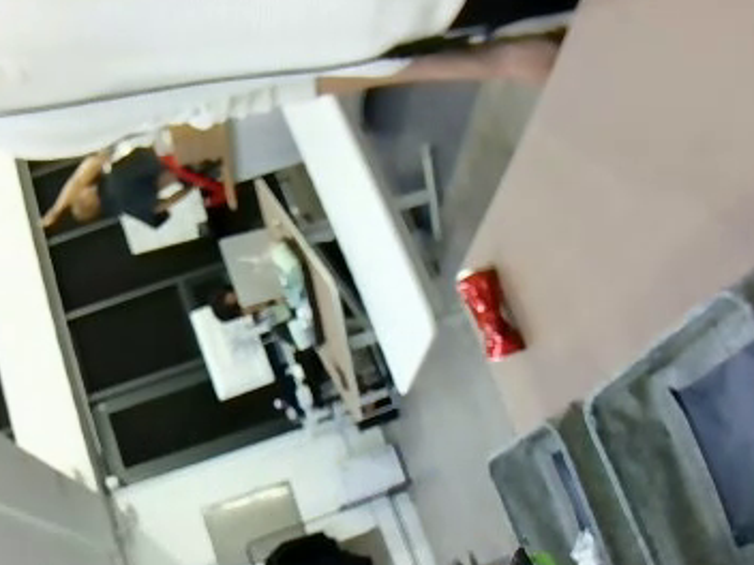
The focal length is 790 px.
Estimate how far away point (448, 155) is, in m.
3.44
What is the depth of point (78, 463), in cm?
511.9
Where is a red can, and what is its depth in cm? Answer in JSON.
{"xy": [478, 285], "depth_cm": 99.3}
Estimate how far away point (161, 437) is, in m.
5.61
